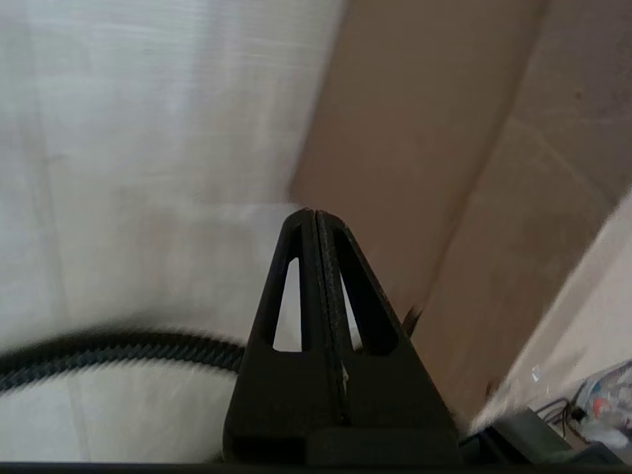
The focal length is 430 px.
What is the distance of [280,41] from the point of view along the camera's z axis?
0.219m

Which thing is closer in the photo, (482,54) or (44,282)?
(482,54)

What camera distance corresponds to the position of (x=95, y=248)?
23.3cm

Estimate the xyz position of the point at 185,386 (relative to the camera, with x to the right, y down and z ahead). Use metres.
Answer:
(-0.113, 0.129, 0.359)

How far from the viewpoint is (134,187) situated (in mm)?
223

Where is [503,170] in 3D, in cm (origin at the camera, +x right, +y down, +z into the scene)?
(6.0, -2.1, 14.5)

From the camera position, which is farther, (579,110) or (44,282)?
(44,282)

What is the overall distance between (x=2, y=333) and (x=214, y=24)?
209 millimetres

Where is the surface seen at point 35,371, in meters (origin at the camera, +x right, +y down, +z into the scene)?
(-0.164, 0.079, 0.233)

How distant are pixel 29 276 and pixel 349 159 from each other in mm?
183

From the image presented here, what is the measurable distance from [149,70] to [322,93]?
0.307 ft

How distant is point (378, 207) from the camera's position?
0.195m

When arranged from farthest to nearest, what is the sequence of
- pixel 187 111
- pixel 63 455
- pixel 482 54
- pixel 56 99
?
1. pixel 63 455
2. pixel 187 111
3. pixel 56 99
4. pixel 482 54

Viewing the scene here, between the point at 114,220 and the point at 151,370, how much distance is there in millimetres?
148

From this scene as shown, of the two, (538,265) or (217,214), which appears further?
(217,214)

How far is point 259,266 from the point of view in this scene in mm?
315

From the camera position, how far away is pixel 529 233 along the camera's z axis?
0.138 m

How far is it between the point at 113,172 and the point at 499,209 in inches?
7.04

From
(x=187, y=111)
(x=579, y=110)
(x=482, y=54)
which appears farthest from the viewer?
(x=187, y=111)

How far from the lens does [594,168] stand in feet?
0.406

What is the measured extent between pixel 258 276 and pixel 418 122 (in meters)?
0.182

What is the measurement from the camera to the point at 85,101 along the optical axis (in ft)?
0.608

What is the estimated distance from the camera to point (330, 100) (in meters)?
0.235
